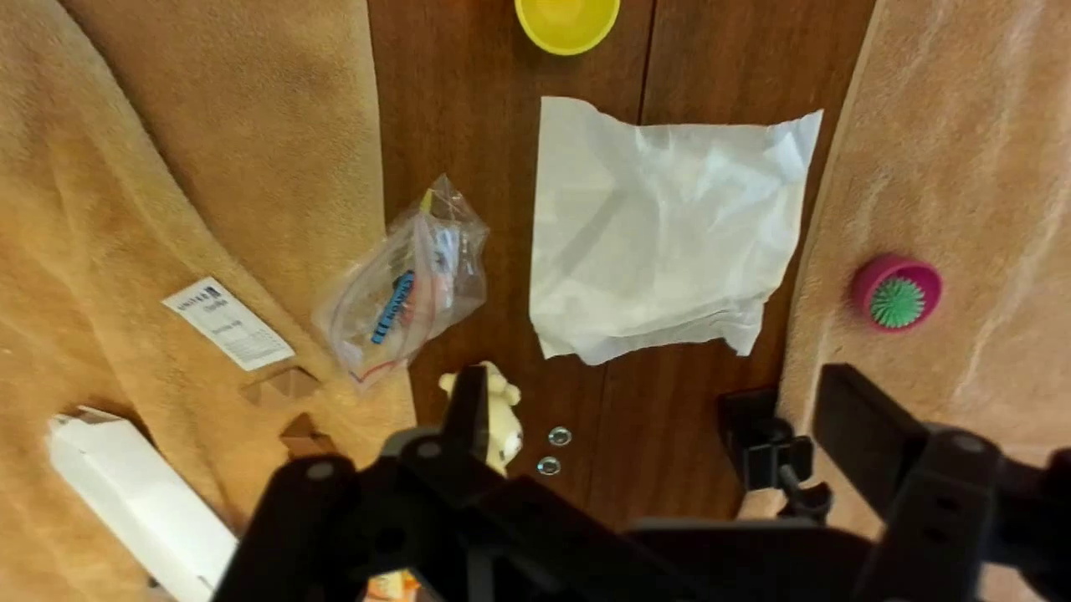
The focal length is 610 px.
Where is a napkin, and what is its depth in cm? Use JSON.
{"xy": [668, 235], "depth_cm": 44.1}
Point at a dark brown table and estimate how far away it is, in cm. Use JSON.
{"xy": [660, 451], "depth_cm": 56.6}
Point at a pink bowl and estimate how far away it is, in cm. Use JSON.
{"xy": [897, 293], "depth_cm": 46.0}
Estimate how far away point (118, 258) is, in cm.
42.7
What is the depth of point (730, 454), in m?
0.526
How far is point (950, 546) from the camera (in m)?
0.082
